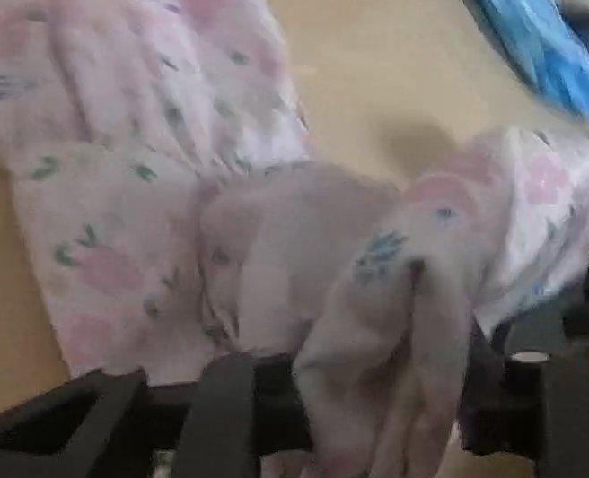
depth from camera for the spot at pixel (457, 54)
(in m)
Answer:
0.470
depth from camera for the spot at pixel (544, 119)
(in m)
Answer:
0.496
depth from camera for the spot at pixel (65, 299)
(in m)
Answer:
0.175
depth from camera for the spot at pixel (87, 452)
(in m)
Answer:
0.077
